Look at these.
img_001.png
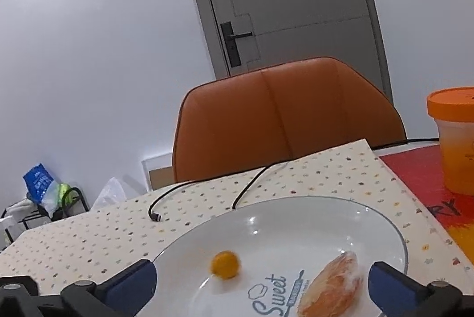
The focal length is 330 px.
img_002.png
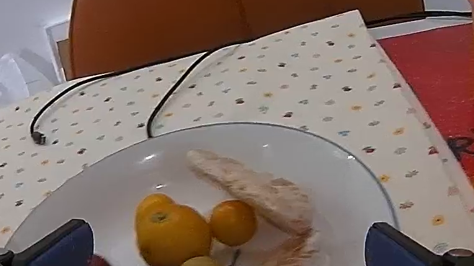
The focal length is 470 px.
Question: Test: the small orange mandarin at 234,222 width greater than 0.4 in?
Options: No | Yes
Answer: Yes

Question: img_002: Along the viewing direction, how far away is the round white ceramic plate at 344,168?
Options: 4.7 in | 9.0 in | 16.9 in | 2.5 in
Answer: 9.0 in

